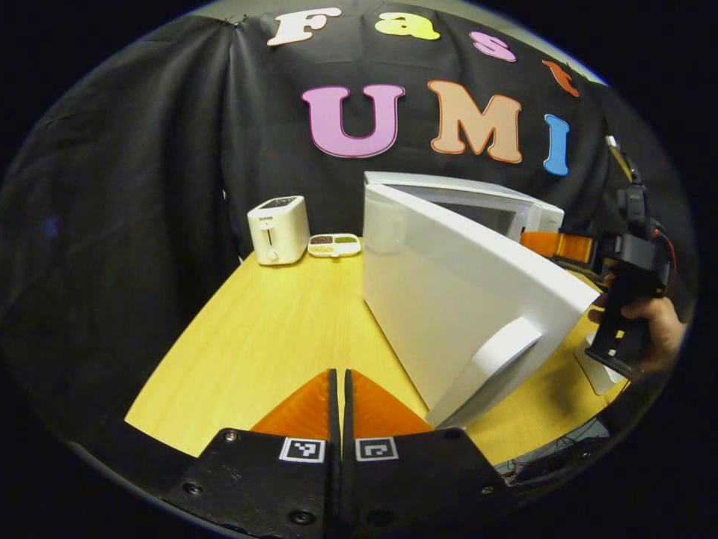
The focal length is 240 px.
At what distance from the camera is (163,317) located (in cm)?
51.1

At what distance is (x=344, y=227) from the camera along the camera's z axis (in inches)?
30.47

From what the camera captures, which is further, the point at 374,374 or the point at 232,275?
the point at 232,275

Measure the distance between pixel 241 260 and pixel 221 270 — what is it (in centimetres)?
9.5

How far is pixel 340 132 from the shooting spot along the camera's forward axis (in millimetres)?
613

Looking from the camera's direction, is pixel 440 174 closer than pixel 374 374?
No

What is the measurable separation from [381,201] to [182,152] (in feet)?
2.080

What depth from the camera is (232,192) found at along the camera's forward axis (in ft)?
2.221

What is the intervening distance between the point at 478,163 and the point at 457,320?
0.702 m

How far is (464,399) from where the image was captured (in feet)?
0.451

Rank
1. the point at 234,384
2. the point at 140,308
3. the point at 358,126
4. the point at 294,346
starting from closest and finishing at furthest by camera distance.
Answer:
the point at 234,384
the point at 294,346
the point at 140,308
the point at 358,126

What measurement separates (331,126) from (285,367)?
717 millimetres

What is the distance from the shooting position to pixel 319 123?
0.595m

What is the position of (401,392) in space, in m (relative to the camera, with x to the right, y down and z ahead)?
(0.057, 0.177, 0.265)

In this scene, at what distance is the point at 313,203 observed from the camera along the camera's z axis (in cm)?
73.1

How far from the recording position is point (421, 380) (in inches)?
9.53

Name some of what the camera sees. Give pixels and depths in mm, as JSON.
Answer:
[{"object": "small divided dish", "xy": [333, 244], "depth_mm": 640}, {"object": "white toaster", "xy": [277, 229], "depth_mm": 523}]

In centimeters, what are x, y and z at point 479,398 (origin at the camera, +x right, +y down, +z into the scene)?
(9.3, 10.7, 13.7)
